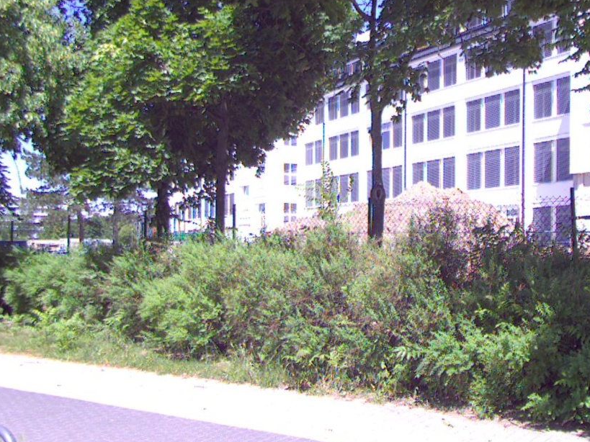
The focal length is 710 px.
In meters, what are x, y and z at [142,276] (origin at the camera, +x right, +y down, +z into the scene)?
(-2.32, 0.81, 10.85)

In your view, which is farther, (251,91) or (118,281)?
(251,91)

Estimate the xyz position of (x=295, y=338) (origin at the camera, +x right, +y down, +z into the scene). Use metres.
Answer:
(0.00, 1.26, 7.80)

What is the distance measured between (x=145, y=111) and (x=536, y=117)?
40890 millimetres

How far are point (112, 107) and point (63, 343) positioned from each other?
3509 millimetres

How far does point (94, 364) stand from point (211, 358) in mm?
1520

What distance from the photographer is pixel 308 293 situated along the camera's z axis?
838cm

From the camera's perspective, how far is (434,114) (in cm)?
5734

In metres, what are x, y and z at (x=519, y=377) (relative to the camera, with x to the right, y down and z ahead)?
(2.05, 1.37, 6.37)

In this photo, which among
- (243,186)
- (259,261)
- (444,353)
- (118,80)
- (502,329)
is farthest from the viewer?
(243,186)

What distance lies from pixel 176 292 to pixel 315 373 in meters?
2.35

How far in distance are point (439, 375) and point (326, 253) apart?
2.25 m

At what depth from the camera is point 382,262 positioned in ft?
25.0

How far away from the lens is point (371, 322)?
24.4 ft

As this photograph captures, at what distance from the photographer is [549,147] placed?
47.1 meters

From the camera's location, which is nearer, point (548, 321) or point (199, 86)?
point (548, 321)

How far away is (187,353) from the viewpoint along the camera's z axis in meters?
9.51

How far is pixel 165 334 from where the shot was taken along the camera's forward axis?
961 cm

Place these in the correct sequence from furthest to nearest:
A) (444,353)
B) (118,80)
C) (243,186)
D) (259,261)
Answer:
(243,186), (118,80), (259,261), (444,353)

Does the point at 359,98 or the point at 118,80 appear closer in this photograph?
the point at 359,98

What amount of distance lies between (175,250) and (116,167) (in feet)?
5.58

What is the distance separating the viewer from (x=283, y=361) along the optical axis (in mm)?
8502

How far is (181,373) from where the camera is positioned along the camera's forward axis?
328 inches
